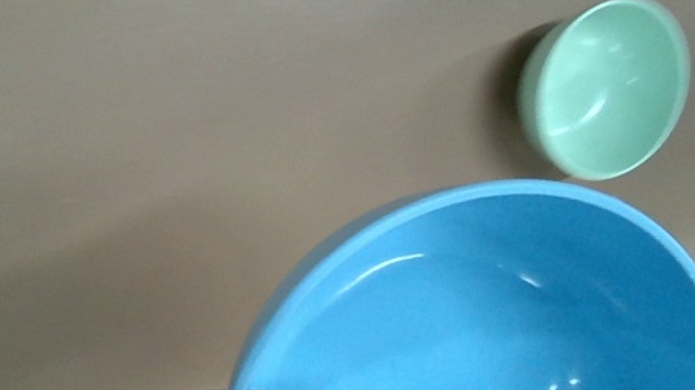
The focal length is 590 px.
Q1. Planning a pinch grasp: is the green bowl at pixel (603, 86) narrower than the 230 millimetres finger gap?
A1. Yes

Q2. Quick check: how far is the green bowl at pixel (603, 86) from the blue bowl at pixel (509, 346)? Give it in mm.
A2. 374

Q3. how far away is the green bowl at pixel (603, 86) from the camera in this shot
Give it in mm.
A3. 474

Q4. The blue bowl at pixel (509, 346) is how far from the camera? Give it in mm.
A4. 189

